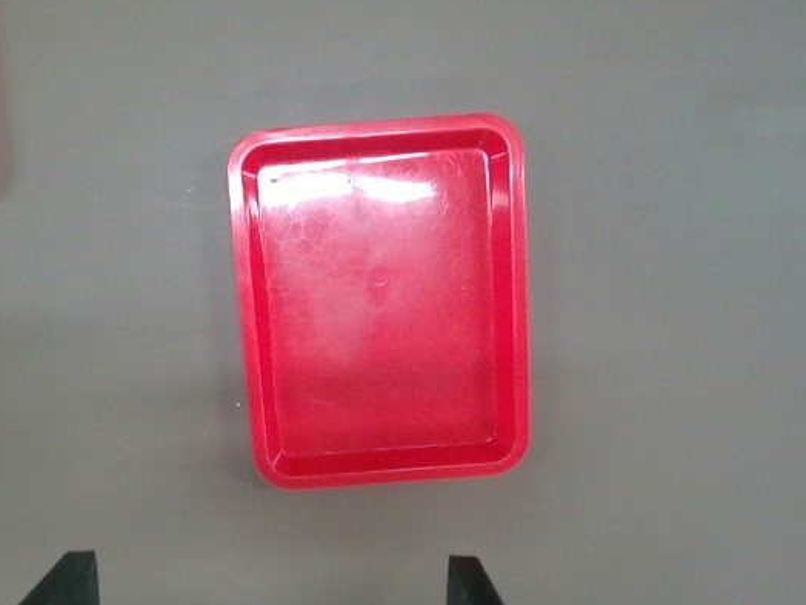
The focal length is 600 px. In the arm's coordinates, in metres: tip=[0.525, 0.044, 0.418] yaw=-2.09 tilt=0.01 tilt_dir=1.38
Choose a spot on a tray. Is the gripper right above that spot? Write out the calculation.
Tray: at (380, 230)
Going straight down, the gripper lands at: (307, 361)
Error right in the picture ≈ 0.071 m
Error up in the picture ≈ 0.125 m
Picture right, in the arm's axes = (cos(yaw), sin(yaw)) = (cos(-2.09), sin(-2.09)) = (-0.496, -0.868)
Picture up, in the arm's axes = (-sin(yaw), cos(yaw)) = (0.868, -0.496)
Move = error right · picture right + error up · picture up = 0.071 · (-0.496, -0.868) + 0.125 · (0.868, -0.496) = (0.073, -0.124) m
Goal = tip + move = (0.525, 0.044) + (0.073, -0.124) = (0.598, -0.080) m
Length of the move = √(0.073² + (-0.124)²) = 0.144 m
Lined up (within 0.02 m)? 0.144 ≥ 0.02, so no
